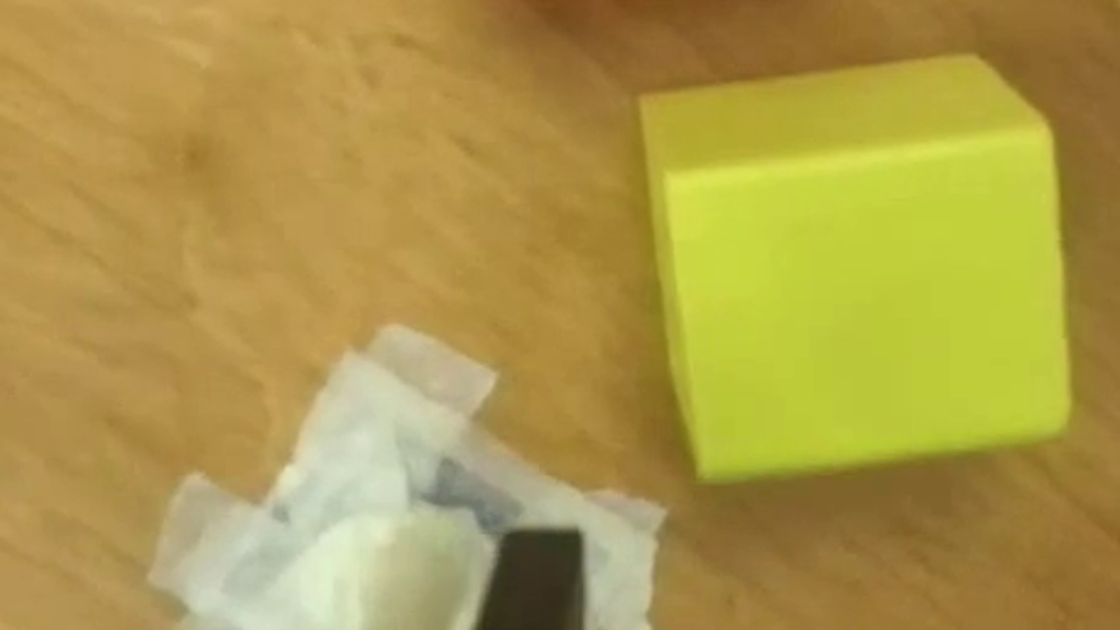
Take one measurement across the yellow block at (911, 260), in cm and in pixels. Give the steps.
Actual size ~ 3.5 cm
Edges: (660, 292), (1061, 242)
Apparent size = sqrt((1061 - 660)**2 + (292 - 242)**2) = 404 px
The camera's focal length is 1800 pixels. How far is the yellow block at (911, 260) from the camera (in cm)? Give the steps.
Depth = focal length * actual size / apparent size = 1800 * 3.5 / 404 = 15.6 cm
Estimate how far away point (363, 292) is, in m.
0.18
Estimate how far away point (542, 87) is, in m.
0.18
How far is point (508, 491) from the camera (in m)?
0.18
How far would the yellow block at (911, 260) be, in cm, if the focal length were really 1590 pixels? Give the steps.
Depth = focal length * actual size / apparent size = 1590 * 3.5 / 404 = 13.8 cm
